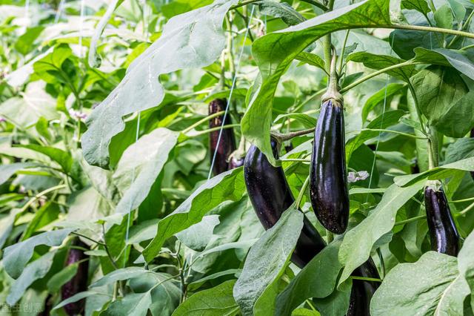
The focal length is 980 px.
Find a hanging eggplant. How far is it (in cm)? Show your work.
Location: (330, 163)
Endpoints: (330, 230), (335, 55)
Size in the image = sqrt((335 - 330)^2 + (230 - 55)^2) = 175 px
Actual size ≈ 24.3 cm
Distance from the camera = focal length * actual size / size in the image = 980 * 24.3 / 175 = 136.1 cm
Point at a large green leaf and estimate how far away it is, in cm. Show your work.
Location: (198, 207)
Endpoints: (143, 251), (241, 172)
Size in the image = sqrt((241 - 143)^2 + (251 - 172)^2) = 126 px
Actual size ≈ 20.5 cm
Distance from the camera = focal length * actual size / size in the image = 980 * 20.5 / 126 = 159.4 cm
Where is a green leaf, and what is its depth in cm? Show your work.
Location: (373, 228)
Endpoints: (339, 283), (420, 181)
Size in the image = sqrt((420 - 339)^2 + (283 - 181)^2) = 130 px
Actual size ≈ 18.4 cm
Distance from the camera = focal length * actual size / size in the image = 980 * 18.4 / 130 = 138.7 cm
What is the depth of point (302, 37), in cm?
133.5
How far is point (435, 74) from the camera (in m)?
1.590
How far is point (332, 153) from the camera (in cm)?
135.0
